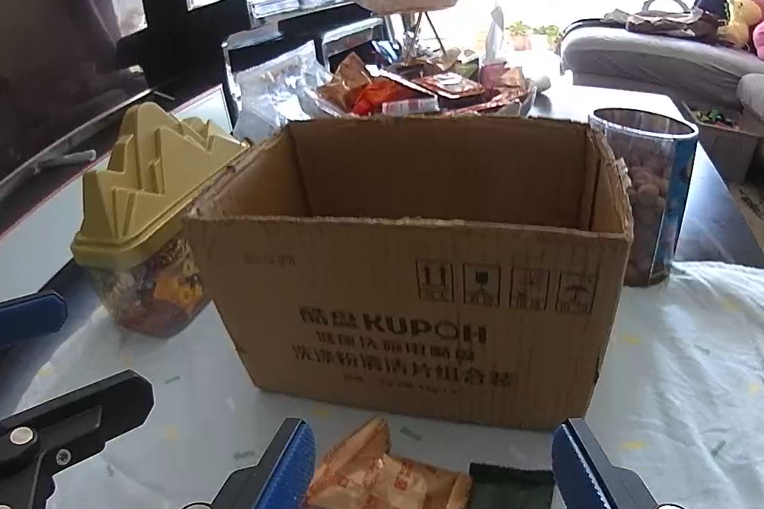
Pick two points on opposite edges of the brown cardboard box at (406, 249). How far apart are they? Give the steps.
Actual size ~ 20.2 cm
Edges: (397, 412), (415, 117)
Apparent size = sqrt((415 - 397)**2 + (412 - 117)**2) = 296 px
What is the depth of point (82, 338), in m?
0.372
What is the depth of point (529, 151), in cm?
30.0
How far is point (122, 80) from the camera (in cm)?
137.3
